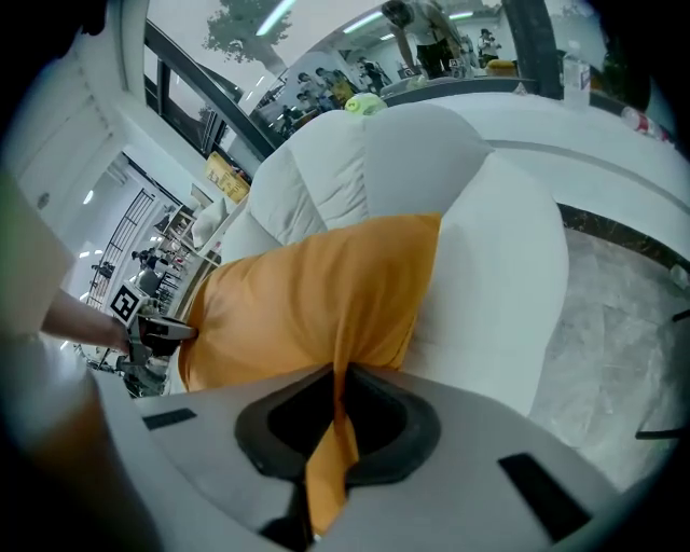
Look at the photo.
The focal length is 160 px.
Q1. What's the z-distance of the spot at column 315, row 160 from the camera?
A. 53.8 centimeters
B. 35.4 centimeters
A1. B

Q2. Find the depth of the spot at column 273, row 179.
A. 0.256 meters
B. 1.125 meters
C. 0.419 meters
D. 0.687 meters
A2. C

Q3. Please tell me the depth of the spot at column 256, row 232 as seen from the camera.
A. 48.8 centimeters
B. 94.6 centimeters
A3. A

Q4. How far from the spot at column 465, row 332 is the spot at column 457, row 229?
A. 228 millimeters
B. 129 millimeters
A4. B

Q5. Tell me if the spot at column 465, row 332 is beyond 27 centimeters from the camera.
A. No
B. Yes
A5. A

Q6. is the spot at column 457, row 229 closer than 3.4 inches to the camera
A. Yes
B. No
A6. B

